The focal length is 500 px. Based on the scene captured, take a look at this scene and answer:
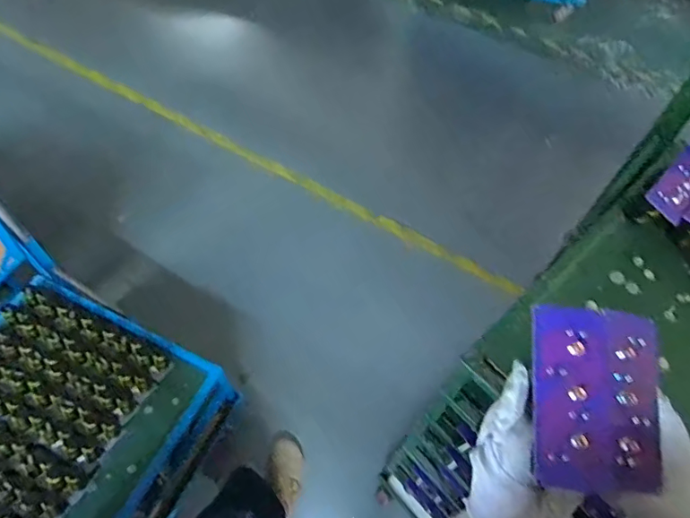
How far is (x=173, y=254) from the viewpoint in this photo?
1.868 m

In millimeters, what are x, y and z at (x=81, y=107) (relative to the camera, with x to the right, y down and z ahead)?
(-933, -539, 1786)

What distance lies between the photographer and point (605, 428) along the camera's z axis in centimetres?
38.9

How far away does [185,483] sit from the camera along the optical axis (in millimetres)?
1259

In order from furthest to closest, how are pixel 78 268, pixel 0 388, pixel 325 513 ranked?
1. pixel 78 268
2. pixel 325 513
3. pixel 0 388

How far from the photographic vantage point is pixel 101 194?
1.799m

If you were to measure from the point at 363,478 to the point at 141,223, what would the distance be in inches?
46.16

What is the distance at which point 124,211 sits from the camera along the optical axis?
6.000ft

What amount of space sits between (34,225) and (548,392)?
1802mm

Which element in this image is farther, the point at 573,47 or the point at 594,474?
the point at 573,47

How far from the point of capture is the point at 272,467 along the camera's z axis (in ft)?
4.421

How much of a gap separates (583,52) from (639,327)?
8.281 feet

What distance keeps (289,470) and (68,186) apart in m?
1.228

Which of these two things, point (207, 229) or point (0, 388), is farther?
point (207, 229)

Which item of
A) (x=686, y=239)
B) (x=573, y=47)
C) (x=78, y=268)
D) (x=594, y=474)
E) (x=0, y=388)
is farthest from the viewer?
(x=573, y=47)

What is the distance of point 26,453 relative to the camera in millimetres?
1049

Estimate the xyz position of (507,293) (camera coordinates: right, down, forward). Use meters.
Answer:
(0.553, 0.117, 1.711)

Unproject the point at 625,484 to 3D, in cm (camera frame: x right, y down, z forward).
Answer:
(21.3, 17.1, 38.3)

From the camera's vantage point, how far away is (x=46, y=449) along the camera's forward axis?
3.465 feet

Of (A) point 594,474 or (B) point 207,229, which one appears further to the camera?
(B) point 207,229

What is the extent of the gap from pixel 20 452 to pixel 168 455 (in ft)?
0.976

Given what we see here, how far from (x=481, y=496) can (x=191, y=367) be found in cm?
92.5

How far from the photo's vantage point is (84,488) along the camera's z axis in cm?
102.9
